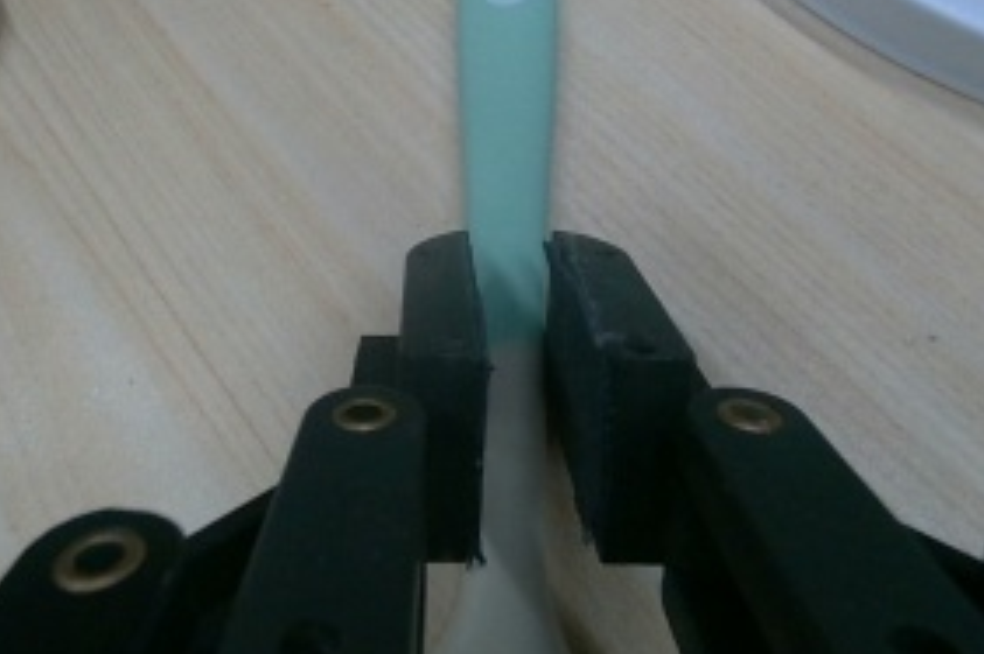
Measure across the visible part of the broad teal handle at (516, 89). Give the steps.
Real size ≈ 1.4 cm
Edge pixels: (460, 89), (551, 89)
Size in the image = 551 - 460 = 91 px
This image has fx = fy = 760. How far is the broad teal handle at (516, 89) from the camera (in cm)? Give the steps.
Distance from the camera = focal length × real size / size in the image = 760 × 1.4 / 91 = 11.7 cm
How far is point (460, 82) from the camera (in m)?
0.119
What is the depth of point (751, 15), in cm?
13.5
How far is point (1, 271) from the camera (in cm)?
12.6
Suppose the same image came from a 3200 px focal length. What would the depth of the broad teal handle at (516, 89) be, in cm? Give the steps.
Distance from the camera = focal length × real size / size in the image = 3200 × 1.4 / 91 = 49.2 cm
